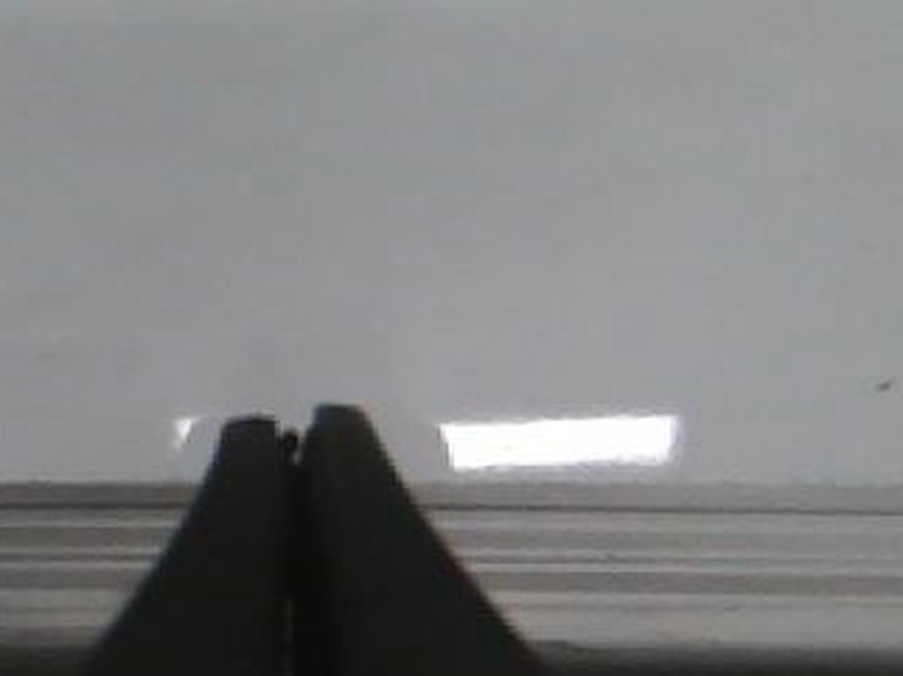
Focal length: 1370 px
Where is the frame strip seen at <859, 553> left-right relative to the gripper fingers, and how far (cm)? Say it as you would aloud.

Right six centimetres

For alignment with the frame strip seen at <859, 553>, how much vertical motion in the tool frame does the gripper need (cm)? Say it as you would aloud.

Down three centimetres

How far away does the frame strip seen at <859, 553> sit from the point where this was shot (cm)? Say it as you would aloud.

Sixteen centimetres

